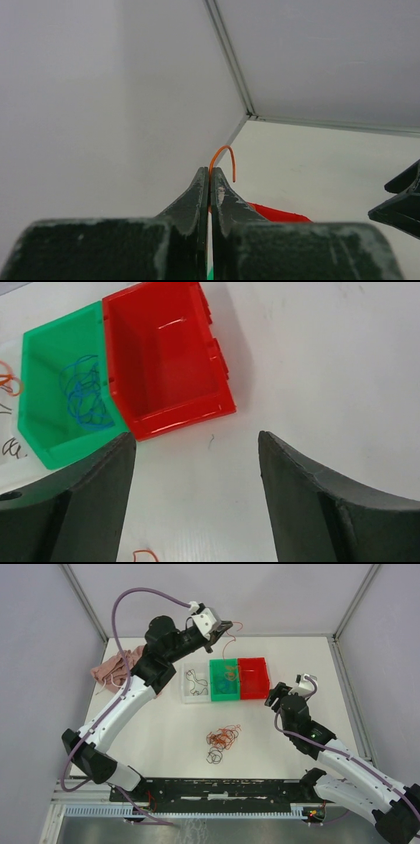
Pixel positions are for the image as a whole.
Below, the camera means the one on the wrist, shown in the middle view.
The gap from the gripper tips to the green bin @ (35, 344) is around 35cm.
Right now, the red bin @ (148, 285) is 28cm from the gripper tips.
